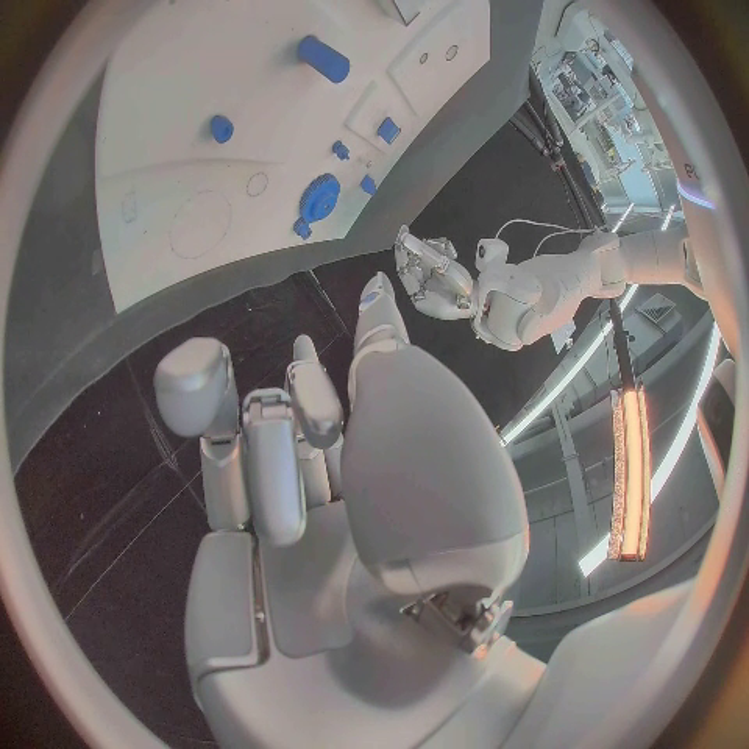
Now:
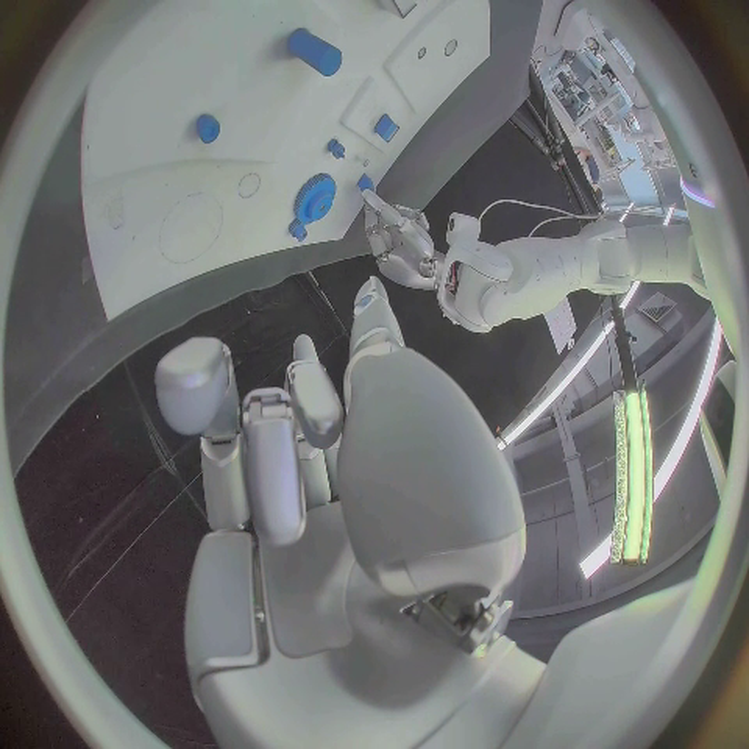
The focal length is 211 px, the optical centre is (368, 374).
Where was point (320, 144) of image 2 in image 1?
[325, 146]
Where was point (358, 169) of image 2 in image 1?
[361, 170]
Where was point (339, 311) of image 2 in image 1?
[340, 310]
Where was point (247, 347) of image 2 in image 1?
[248, 344]
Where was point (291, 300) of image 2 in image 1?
[292, 298]
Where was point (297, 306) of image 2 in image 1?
[298, 304]
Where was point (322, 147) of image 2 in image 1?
[327, 149]
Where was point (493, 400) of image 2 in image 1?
[493, 398]
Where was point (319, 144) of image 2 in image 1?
[324, 146]
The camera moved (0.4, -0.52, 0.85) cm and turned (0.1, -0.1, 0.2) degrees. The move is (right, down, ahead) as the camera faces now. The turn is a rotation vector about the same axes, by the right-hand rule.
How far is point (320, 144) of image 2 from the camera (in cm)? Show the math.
In image 1: (325, 146)
Lens distortion: too large to triangulate
Depth ≈ 17.2 cm
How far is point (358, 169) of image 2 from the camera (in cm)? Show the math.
In image 1: (361, 170)
Lens distortion: small
With the camera's turn undone = (361, 170) rotated by (-0.1, 0.1, -0.2) degrees = (361, 171)
Parallax in x = 361 - 358 = 3 px, too small to triangulate
Depth ≈ 25.4 cm
